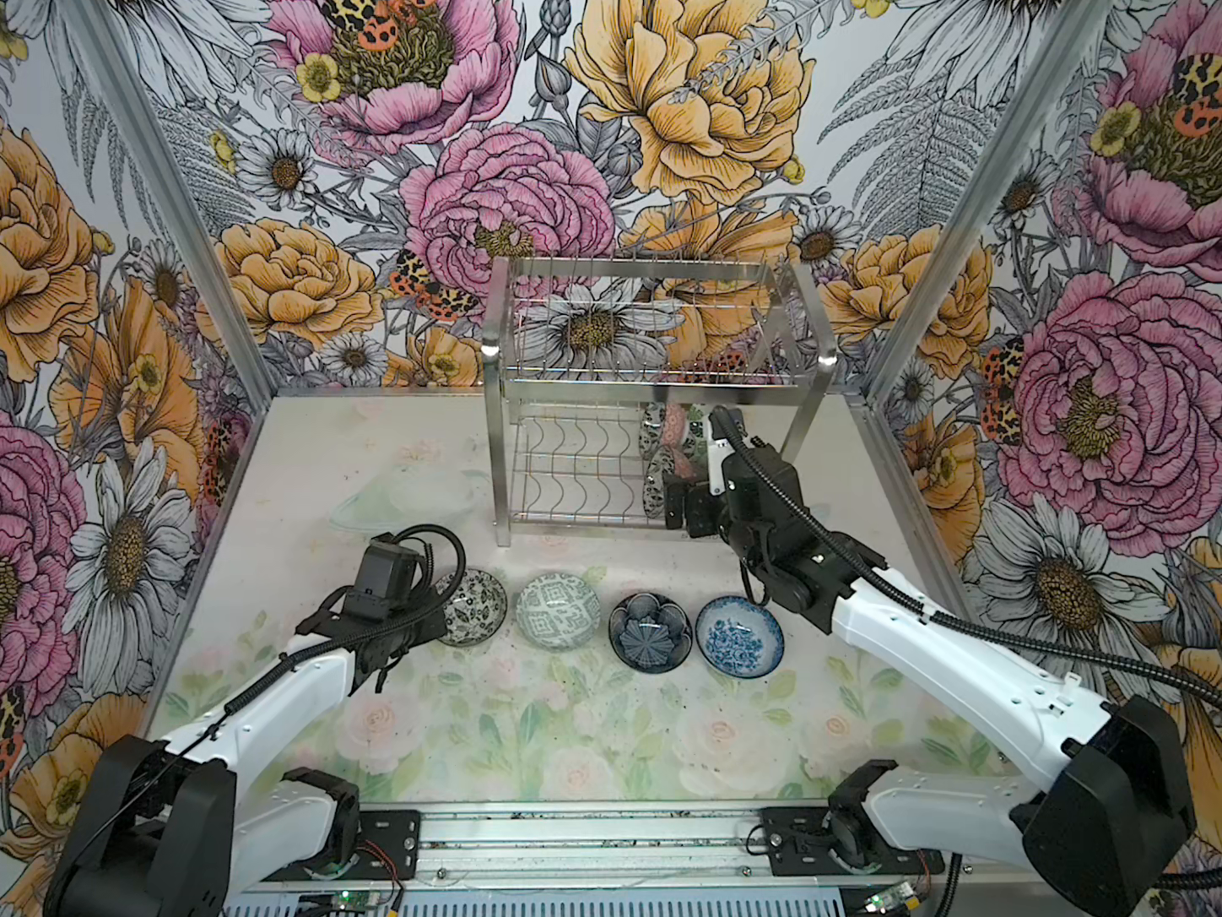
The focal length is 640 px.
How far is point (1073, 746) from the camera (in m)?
0.420
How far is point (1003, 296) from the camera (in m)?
0.943
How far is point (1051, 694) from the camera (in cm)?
44.9
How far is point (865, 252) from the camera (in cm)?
105.5
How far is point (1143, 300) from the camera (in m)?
0.727
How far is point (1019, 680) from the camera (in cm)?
46.0
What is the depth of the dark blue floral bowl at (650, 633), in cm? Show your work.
Endpoints: (650, 592), (650, 674)
Actual size ~ 11.1 cm
Size in the image = 674 - 592 = 82 px
Distance from the camera = focal length * actual size / size in the image = 640 * 11.1 / 82 = 86.6 cm
